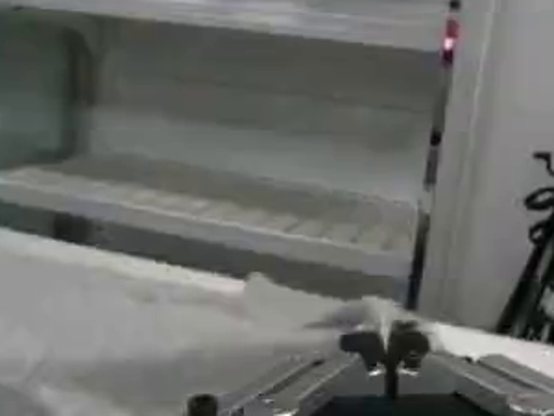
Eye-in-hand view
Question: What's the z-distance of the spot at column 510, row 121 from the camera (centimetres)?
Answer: 131.9

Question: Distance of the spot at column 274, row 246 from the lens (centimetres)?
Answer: 104.0

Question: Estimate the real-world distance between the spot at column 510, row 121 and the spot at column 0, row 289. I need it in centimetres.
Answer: 111.0

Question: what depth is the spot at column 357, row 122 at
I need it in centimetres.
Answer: 129.7

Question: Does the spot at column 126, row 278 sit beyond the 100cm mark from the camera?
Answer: no

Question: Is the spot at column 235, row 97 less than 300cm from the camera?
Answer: yes

